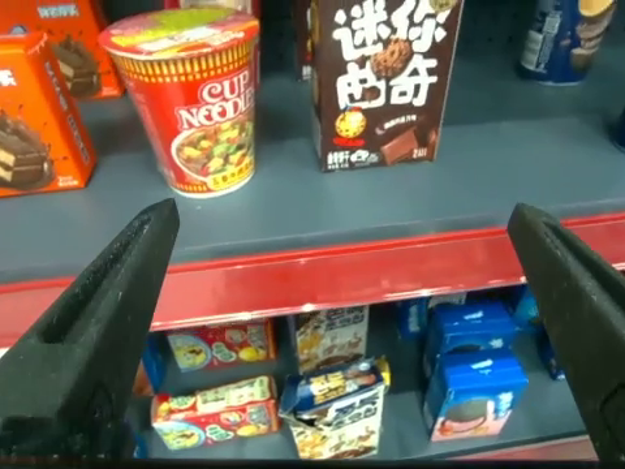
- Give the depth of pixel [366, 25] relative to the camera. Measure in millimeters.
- That's 259 millimeters.
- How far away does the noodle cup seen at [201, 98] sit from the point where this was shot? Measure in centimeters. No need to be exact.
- The noodle cup seen at [201, 98] sits about 24 centimeters away.
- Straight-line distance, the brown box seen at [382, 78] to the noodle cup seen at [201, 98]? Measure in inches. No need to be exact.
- Estimated: 5 inches.
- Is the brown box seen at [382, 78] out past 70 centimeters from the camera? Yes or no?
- no
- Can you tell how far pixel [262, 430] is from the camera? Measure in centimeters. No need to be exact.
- I'd estimate 58 centimeters.
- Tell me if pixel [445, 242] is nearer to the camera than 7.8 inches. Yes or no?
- no
